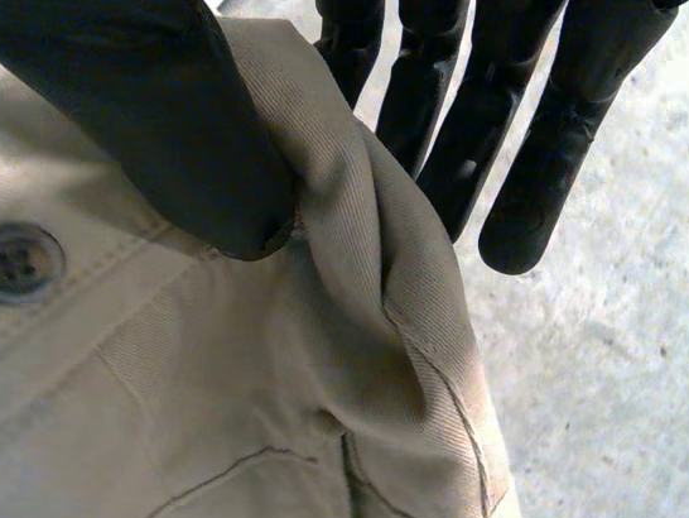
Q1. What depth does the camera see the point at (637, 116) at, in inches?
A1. 26.8

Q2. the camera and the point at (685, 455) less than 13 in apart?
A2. nope

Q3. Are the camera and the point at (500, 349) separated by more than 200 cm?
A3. nope

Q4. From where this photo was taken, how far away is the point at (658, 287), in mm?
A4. 627

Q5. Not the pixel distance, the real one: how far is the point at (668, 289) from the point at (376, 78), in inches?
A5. 21.0

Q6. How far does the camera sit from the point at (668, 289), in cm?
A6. 62.3

